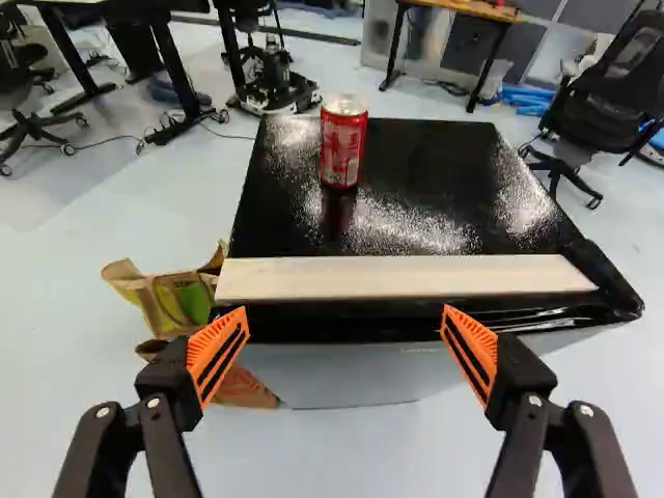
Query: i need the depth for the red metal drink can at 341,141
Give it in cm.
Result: I'd estimate 31.0 cm.
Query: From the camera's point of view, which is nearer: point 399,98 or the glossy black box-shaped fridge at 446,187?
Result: The glossy black box-shaped fridge at 446,187.
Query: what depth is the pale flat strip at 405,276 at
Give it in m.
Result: Looks like 0.278 m.
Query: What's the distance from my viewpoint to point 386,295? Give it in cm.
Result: Around 26.4 cm.
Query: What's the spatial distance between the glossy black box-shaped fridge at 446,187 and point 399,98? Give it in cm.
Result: Somewhere around 255.6 cm.
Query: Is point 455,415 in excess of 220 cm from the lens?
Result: nope
